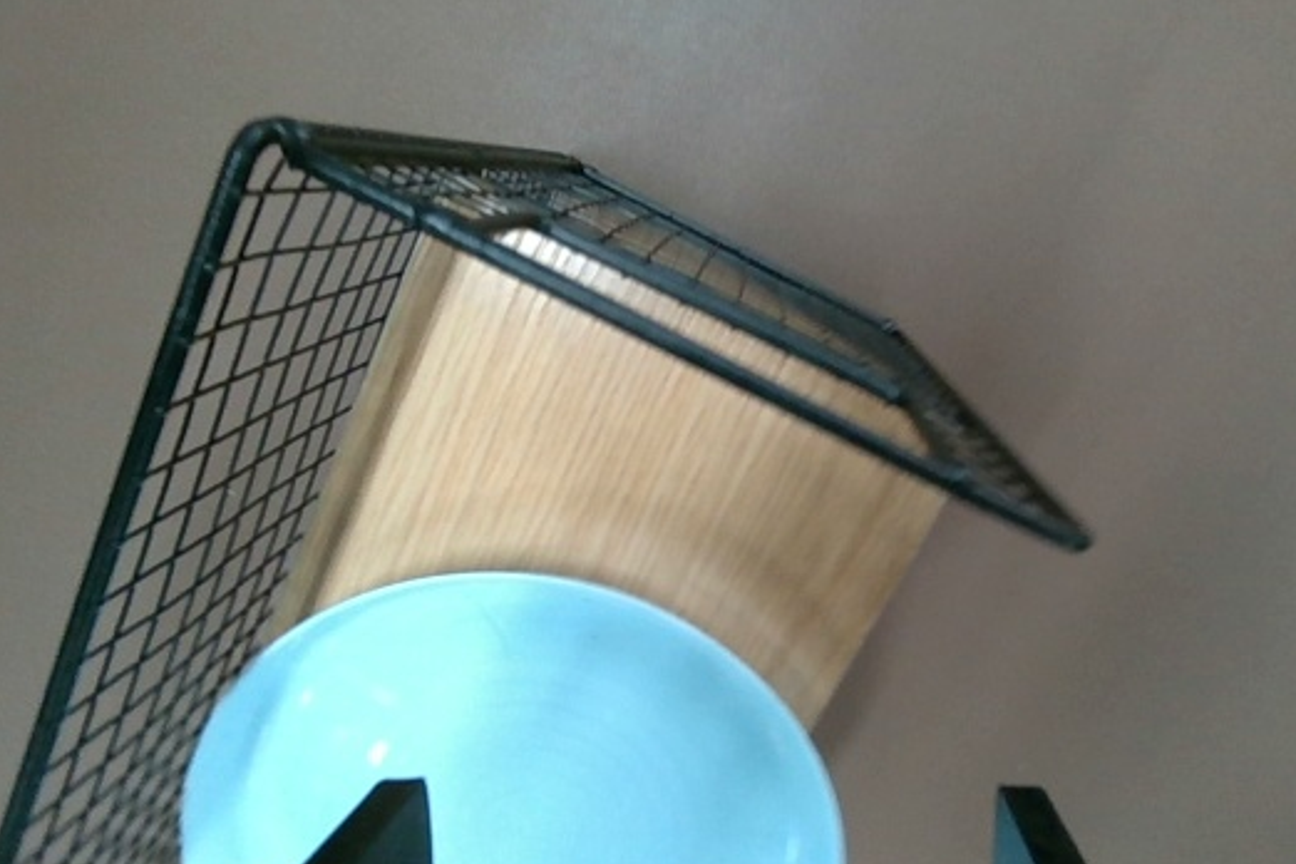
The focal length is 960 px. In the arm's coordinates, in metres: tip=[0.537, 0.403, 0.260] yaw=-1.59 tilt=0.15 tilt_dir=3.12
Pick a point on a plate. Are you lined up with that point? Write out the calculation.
Plate: at (507, 805)
Where the gripper would land: (743, 570)
Offset right in the image ≈ -0.070 m
Offset up in the image ≈ -0.070 m
Image right, in the arm's axes = (cos(yaw), sin(yaw)) = (cos(-1.59), sin(-1.59)) = (-0.019, -1.000)
Image up, in the arm's axes = (-sin(yaw), cos(yaw)) = (1.000, -0.019)
Move = offset right × image right + offset up × image up = -0.070 × (-0.019, -1.000) + (-0.070) × (1.000, -0.019) = (-0.069, 0.071) m
Target = tip + move = (0.537, 0.403) + (-0.069, 0.071) = (0.468, 0.474) m
Distance to move = √((-0.069)² + 0.071²) = 0.099 m
Lined up (within 0.02 m)? 0.099 ≥ 0.02, so no
